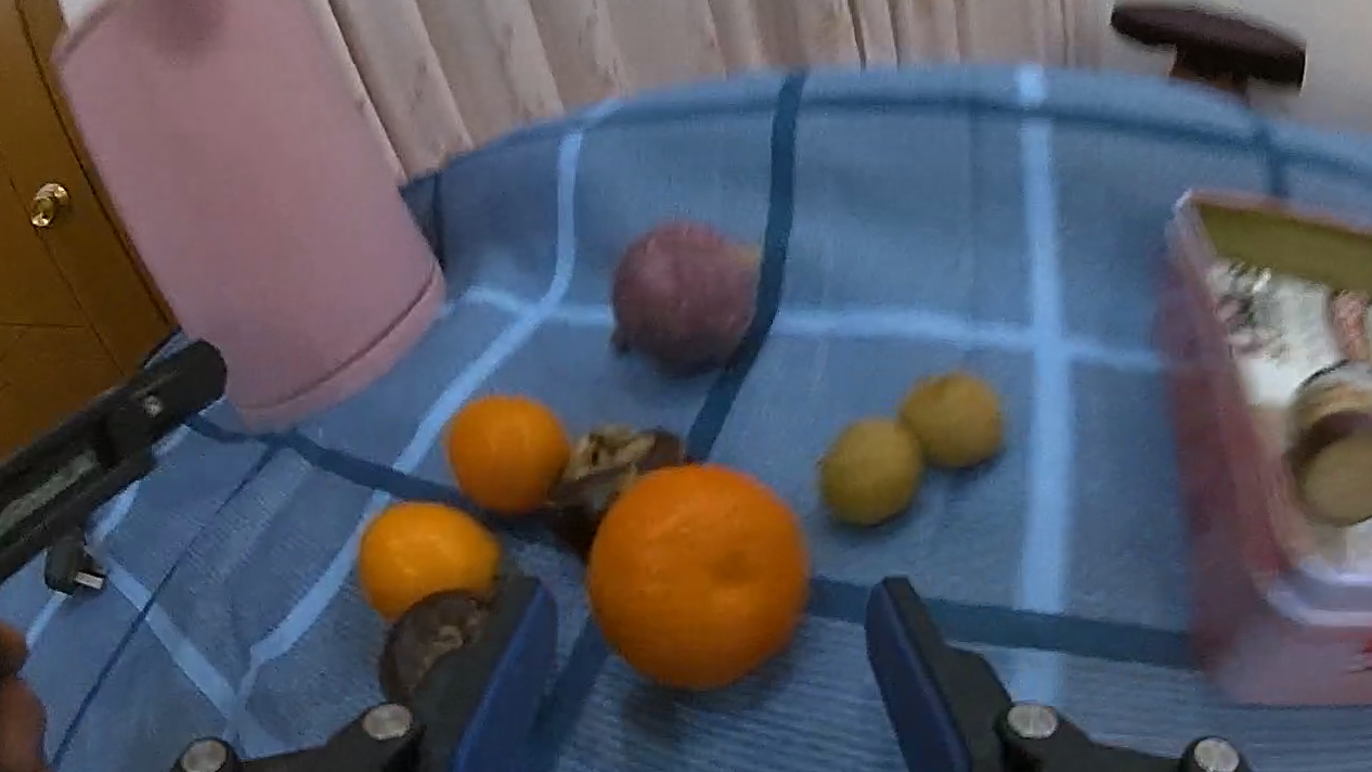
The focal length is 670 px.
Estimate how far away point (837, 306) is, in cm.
23.3
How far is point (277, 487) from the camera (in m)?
0.24
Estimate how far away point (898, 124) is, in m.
0.24
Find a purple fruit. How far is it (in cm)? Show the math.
Position in the image: (683, 310)
Opposite edges: (616, 265), (749, 329)
Apparent size = √((749 − 616)² + (329 − 265)²) = 148 px
Physical size ≈ 4.8 cm
Distance from the camera = focal length × physical size / apparent size = 670 × 4.8 / 148 = 21.7 cm
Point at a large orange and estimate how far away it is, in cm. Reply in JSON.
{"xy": [693, 571], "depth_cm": 12.3}
